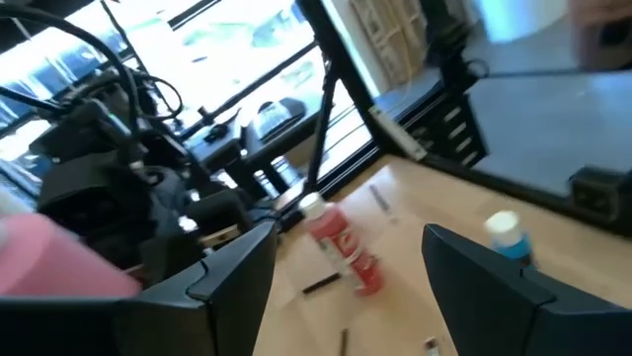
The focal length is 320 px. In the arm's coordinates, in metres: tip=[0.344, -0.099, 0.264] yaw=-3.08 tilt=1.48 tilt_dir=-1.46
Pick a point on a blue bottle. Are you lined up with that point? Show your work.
Blue bottle: pixel (506, 235)
Going straight down, the gripper lands: below the image
Offset right in the image ~ 0.077 m
Offset up in the image ~ 0.152 m
Image right, in the arm's axes = (cos(yaw), sin(yaw)) = (cos(-3.08), sin(-3.08)) = (-0.998, -0.062)
Image up, in the arm's axes = (-sin(yaw), cos(yaw)) = (0.062, -0.998)
Move = offset right * image right + offset up * image up = 0.077 * (-0.998, -0.062) + 0.152 * (0.062, -0.998) = (-0.067, -0.156) m
New position = tip + move = (0.344, -0.099) + (-0.067, -0.156) = (0.277, -0.255) m
Length of the move = sqrt((-0.067)**2 + (-0.156)**2) = 0.170 m
Lined up (within 0.02 m)? 0.170 >= 0.02, so no
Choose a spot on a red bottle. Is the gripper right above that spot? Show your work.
Red bottle: pixel (340, 242)
Going straight down, the gripper lands: below the image
Offset right in the image ~ -0.083 m
Offset up in the image ~ 0.236 m
Image right, in the arm's axes = (cos(yaw), sin(yaw)) = (cos(-3.08), sin(-3.08)) = (-0.998, -0.062)
Image up, in the arm's axes = (-sin(yaw), cos(yaw)) = (0.062, -0.998)
Move = offset right * image right + offset up * image up = -0.083 * (-0.998, -0.062) + 0.236 * (0.062, -0.998) = (0.097, -0.230) m
New position = tip + move = (0.344, -0.099) + (0.097, -0.230) = (0.441, -0.329) m
Length of the move = sqrt(0.097**2 + (-0.230)**2) = 0.250 m
Lined up (within 0.02 m)? 0.250 >= 0.02, so no
